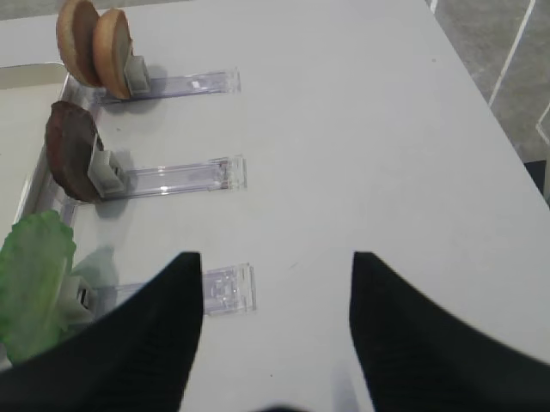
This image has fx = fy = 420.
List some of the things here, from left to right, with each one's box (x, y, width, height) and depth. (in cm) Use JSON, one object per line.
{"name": "green toy lettuce", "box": [0, 210, 76, 153], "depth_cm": 29.3}
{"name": "white tray", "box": [0, 63, 67, 176], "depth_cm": 51.4}
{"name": "clear plastic strip", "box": [34, 173, 44, 54], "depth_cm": 41.4}
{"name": "toy burger bun", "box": [56, 0, 45, 87], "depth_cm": 41.8}
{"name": "toy burger bun", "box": [93, 9, 38, 90], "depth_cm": 42.6}
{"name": "clear plastic strip", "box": [95, 68, 146, 37], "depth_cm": 51.3}
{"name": "clear plastic strip", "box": [95, 264, 161, 55], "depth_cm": 34.6}
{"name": "clear plastic strip", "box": [105, 155, 141, 45], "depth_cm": 42.4}

